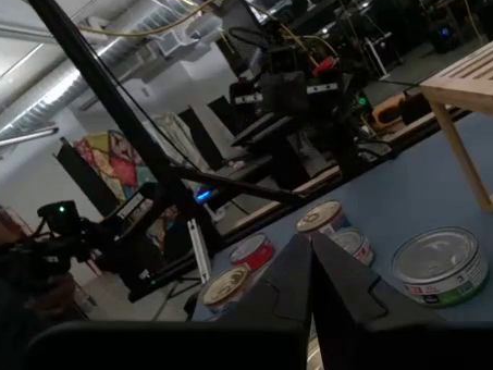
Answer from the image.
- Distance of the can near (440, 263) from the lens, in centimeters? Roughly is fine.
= 33
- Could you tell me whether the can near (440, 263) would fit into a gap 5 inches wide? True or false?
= True.
